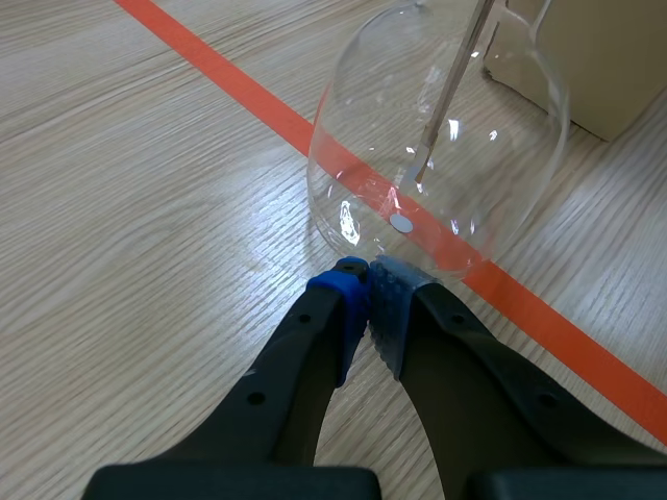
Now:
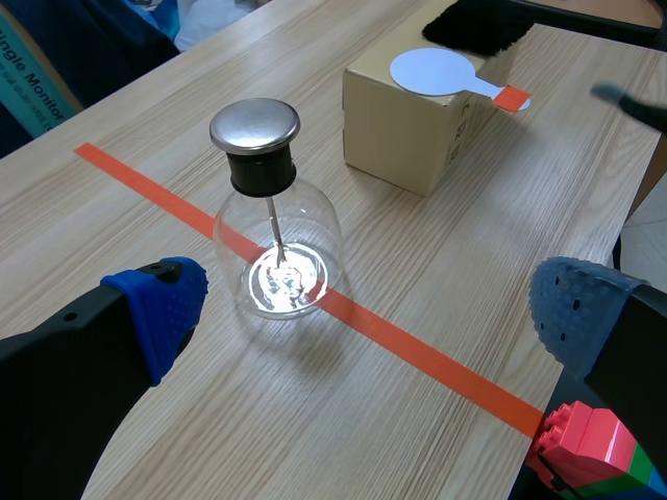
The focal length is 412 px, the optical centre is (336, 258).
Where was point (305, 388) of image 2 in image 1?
hidden
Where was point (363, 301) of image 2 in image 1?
[525, 280]
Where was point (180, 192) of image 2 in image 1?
[229, 52]
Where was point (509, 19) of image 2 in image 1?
out of view
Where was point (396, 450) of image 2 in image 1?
out of view
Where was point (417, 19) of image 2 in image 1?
out of view
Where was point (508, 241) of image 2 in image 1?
out of view
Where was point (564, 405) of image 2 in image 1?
out of view
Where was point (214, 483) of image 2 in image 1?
out of view
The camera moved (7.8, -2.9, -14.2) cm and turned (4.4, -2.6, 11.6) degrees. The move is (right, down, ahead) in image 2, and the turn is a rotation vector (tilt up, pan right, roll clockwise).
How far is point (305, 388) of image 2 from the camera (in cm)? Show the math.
Same point in image 1: hidden, so can't triangulate
Depth by eye ~ 29.1 cm
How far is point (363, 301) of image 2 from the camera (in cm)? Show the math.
Same point in image 1: (525, 280)
Lens distortion: small
With the camera's turn undone = (525, 280) rotated by (-4.4, 2.6, -11.6) degrees = (553, 271)
Shift in x = 553 - 363 = 190 px
Pixels from centre = 553 - 336 = 217 px
Depth = (focal length * move right - pixels from centre * move ahead) / shift = (412 * 7.8 - 217 * (-14.2)) / 190 = (3213.6 - (-3081.4)) / 190 = 6295 / 190 = 33.1 cm
